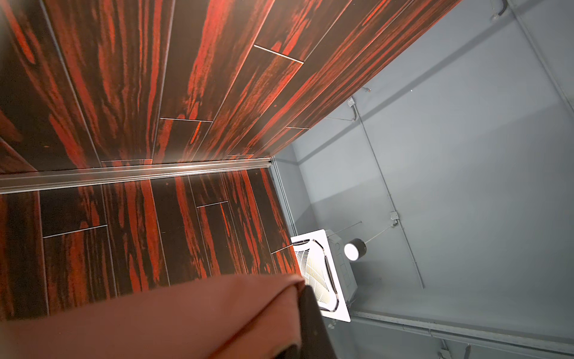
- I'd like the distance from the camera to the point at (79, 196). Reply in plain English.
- From the look of it, the point at (79, 196) is 21 inches from the camera.
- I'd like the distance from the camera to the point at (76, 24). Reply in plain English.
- From the look of it, the point at (76, 24) is 9 inches from the camera.
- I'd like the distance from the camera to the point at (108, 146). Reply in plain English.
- From the look of it, the point at (108, 146) is 18 inches from the camera.
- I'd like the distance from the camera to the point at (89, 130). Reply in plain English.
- From the look of it, the point at (89, 130) is 16 inches from the camera.
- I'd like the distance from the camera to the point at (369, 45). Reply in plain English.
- From the look of it, the point at (369, 45) is 16 inches from the camera.
